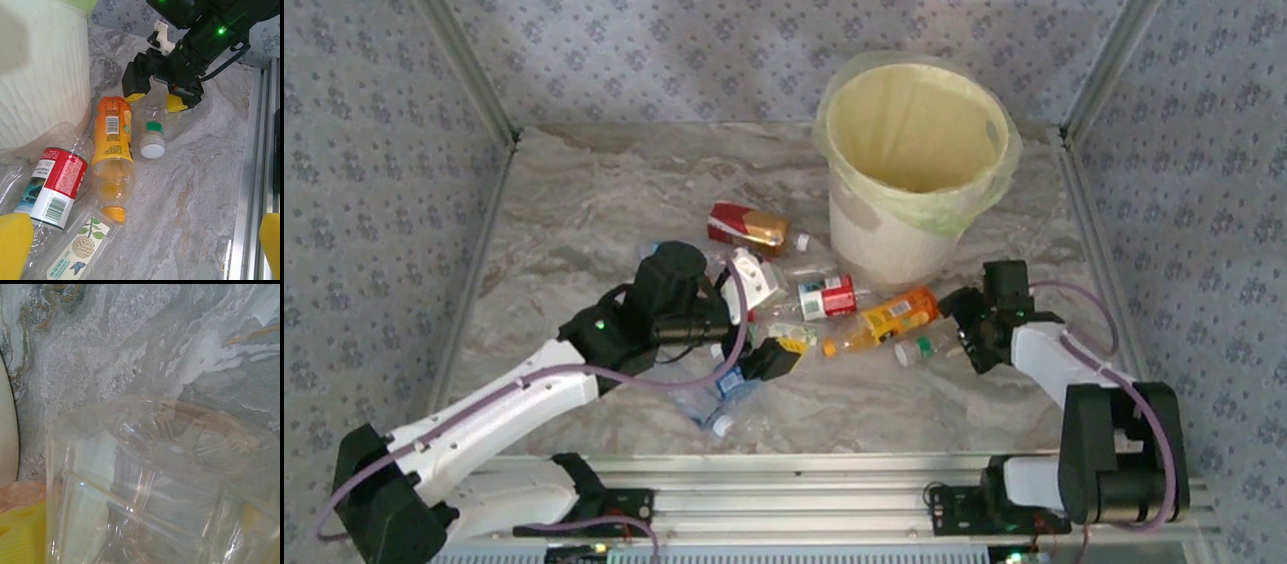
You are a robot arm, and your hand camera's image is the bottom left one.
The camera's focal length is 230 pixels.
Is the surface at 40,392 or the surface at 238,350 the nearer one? The surface at 238,350.
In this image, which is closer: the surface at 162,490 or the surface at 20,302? The surface at 162,490.
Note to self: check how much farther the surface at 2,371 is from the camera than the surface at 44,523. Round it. 6 centimeters.
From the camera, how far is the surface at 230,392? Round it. 8 centimeters.
